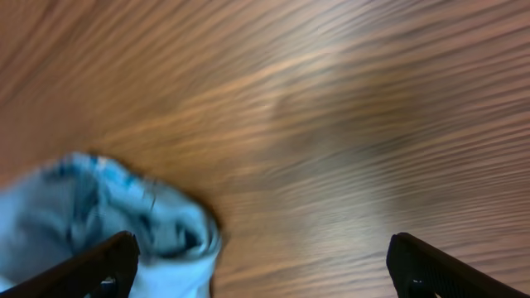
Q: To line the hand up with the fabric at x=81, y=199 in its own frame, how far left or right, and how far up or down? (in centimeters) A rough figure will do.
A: left 18 cm, down 8 cm
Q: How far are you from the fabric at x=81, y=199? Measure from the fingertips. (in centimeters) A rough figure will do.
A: 24 cm
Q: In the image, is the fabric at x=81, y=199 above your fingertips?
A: yes
